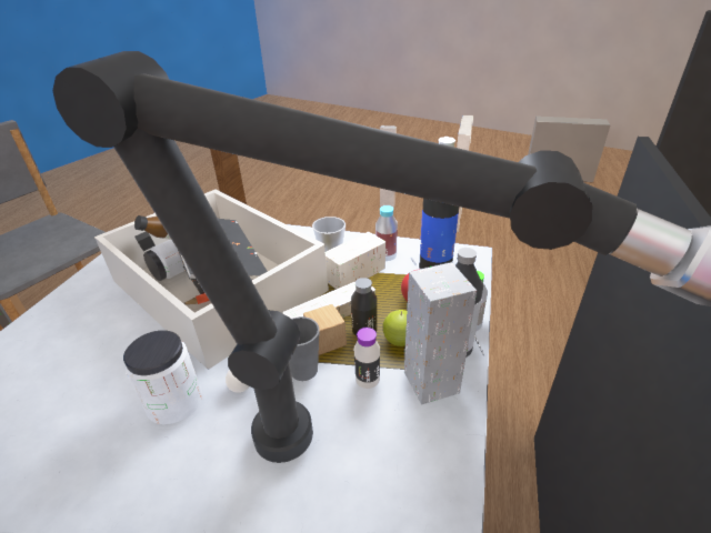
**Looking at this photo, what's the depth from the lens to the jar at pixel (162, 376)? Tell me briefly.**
Its depth is about 0.64 m.

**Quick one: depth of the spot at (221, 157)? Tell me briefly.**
Maybe 2.10 m.

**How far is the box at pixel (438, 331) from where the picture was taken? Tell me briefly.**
Maybe 0.63 m.

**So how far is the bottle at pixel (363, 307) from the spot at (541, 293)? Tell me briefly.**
They're about 1.53 m apart.

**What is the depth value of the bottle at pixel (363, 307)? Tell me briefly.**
That's 0.80 m.

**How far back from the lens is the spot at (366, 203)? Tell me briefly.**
It's about 2.85 m away.

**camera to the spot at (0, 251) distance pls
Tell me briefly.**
The camera is 1.64 m from the spot at (0, 251).

